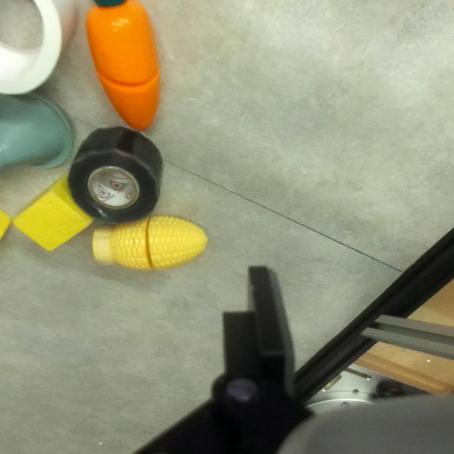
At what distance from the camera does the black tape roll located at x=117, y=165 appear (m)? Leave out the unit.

0.324

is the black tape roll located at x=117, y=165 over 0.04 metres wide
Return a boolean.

true

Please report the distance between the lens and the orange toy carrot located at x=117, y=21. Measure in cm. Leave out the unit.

27.2

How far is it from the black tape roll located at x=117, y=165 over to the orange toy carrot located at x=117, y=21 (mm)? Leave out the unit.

81

